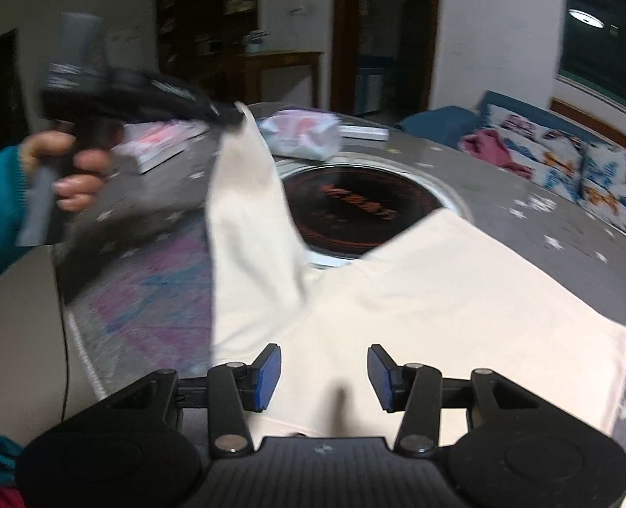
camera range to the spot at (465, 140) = 140.8 centimetres.
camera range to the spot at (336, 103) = 238.0 centimetres.
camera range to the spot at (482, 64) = 149.8 centimetres.
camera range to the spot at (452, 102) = 176.1 centimetres.
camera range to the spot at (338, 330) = 22.9 centimetres.
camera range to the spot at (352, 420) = 17.7 centimetres.
